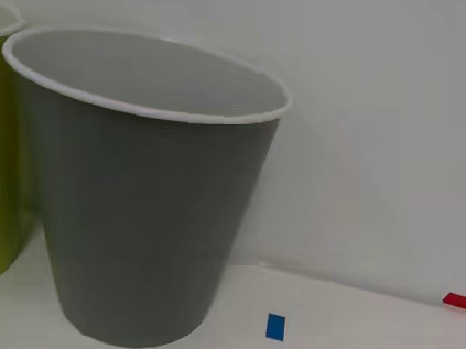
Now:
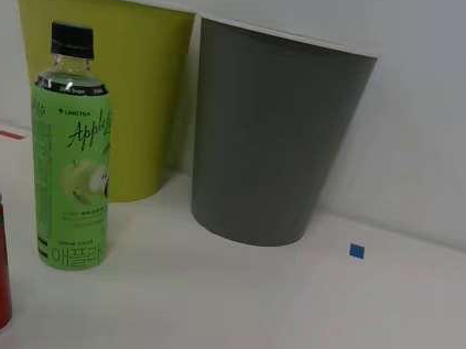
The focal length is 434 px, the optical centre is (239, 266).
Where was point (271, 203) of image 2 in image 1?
[157, 304]
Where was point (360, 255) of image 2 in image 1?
[280, 335]
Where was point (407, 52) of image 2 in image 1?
[327, 70]
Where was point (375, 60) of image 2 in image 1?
[278, 119]
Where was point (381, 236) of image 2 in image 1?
[307, 288]
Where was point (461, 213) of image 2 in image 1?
[398, 254]
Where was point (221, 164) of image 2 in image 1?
[80, 263]
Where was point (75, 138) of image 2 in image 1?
out of view
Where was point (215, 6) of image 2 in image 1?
[56, 4]
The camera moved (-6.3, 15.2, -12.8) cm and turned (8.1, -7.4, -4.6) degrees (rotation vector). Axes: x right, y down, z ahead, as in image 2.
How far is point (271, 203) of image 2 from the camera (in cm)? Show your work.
Same point in image 1: (157, 304)
Lens distortion: small
Without the rotation = (157, 304) rotated by (-8.1, 7.4, 4.6) degrees = (208, 361)
Disparity in y = 361 - 203 = 158 px
Pixels from centre = 361 - 266 = 95 px
Depth = (focal length · move down - pixels from centre · move ahead) / disparity = (434 · 15.2 - 95 · (-12.8)) / 158 = (6596.8 - (-1216)) / 158 = 7812.8 / 158 = 49.4 cm
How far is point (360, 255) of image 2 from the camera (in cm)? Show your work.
Same point in image 1: (280, 335)
Lens distortion: small
Without the rotation = (280, 335) rotated by (-8.1, 7.4, 4.6) degrees = (331, 408)
Disparity in y = 408 - 255 = 153 px
Pixels from centre = 408 - 266 = 142 px
Depth = (focal length · move down - pixels from centre · move ahead) / disparity = (434 · 15.2 - 142 · (-12.8)) / 153 = (6596.8 - (-1817.6)) / 153 = 8414.4 / 153 = 55.0 cm
